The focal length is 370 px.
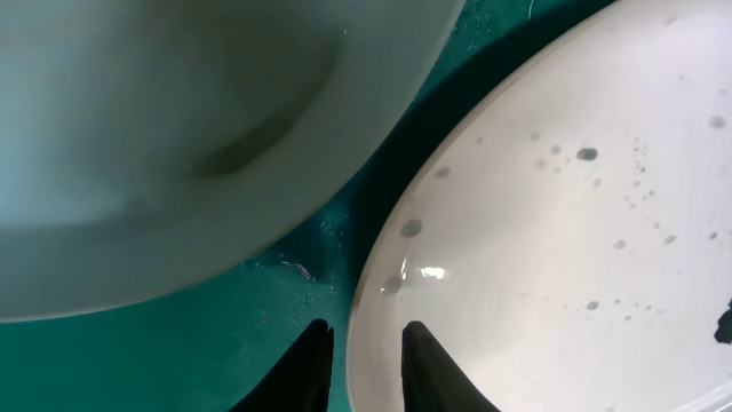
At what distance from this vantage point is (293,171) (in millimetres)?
86

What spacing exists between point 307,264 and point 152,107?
0.183 feet

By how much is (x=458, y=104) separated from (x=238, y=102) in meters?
0.052

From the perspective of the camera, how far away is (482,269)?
0.326 ft

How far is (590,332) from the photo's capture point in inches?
4.57

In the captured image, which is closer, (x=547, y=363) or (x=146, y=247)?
(x=146, y=247)

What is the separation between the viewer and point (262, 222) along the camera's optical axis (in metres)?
0.084

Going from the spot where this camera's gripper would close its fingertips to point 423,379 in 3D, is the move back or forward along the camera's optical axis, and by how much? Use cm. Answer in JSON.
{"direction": "back", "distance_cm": 2.8}

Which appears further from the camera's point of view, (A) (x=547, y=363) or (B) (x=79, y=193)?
(A) (x=547, y=363)

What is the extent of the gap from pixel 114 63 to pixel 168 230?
1.53 inches

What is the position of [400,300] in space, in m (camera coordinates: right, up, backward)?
(0.009, -0.026, -0.102)

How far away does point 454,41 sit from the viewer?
0.276ft

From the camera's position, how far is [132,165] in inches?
3.50

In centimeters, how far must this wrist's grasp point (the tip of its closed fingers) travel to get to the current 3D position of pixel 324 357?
1.5

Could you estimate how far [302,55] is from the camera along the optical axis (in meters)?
0.084

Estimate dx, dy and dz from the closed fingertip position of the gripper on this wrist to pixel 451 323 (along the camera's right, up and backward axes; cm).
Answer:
(2.5, 0.1, -1.0)

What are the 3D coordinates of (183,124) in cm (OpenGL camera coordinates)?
(-4.3, 2.0, -8.7)

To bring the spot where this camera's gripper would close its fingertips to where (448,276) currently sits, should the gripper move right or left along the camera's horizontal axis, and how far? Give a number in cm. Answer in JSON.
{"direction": "right", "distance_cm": 2.3}

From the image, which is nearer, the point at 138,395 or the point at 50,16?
the point at 50,16

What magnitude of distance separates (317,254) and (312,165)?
0.032 meters

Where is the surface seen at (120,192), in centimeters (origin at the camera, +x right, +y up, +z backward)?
(-6.0, 0.3, -9.0)

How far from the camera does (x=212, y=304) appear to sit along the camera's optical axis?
109mm

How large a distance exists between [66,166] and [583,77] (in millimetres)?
121

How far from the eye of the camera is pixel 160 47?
81 millimetres

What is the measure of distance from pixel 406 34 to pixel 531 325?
3.49 inches
